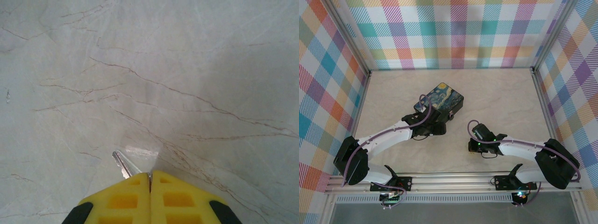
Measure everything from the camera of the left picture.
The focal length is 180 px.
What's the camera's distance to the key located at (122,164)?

10.7 cm

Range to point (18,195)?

16.9 cm

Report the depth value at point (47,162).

14.0 cm

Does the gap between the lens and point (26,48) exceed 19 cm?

no

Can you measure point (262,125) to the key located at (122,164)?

7.4 cm

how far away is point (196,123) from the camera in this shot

8.3 cm

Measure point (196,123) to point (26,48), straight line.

12.7 cm

